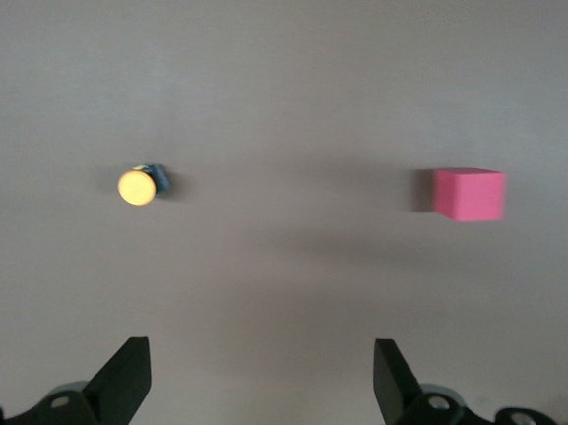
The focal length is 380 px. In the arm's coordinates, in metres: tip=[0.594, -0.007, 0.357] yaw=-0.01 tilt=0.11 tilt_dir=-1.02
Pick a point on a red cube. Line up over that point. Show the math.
Red cube: at (470, 195)
Going straight down, the gripper lands at: (261, 214)
Offset right in the picture ~ 0.258 m
Offset up in the picture ~ 0.028 m
Picture right, in the arm's axes = (cos(yaw), sin(yaw)) = (cos(-0.01), sin(-0.01)) = (1.000, -0.010)
Picture up, in the arm's axes = (-sin(yaw), cos(yaw)) = (0.010, 1.000)
Move = offset right * picture right + offset up * picture up = 0.258 * (1.000, -0.010) + 0.028 * (0.010, 1.000) = (0.258, 0.025) m
Target = tip + move = (0.594, -0.007) + (0.258, 0.025) = (0.852, 0.018) m
Distance to move = sqrt(0.258**2 + 0.025**2) = 0.259 m
Already lined up (within 0.02 m)? 0.259 >= 0.02, so no
